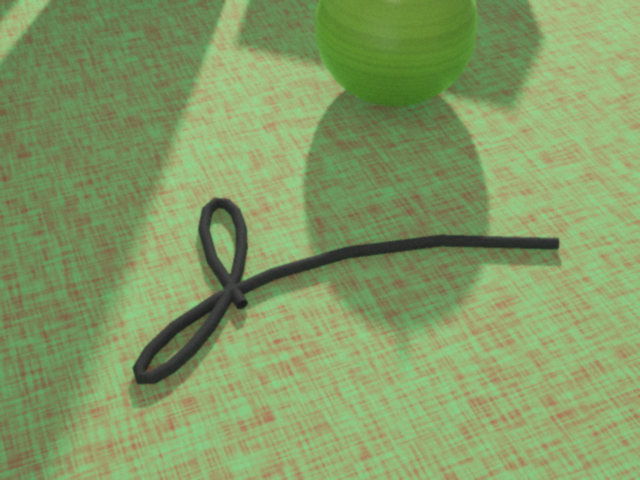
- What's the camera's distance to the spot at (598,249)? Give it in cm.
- About 35.7 centimetres
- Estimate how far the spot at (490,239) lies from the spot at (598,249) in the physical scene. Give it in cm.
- About 4.3 centimetres
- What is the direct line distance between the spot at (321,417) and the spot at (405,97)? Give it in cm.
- About 16.2 centimetres
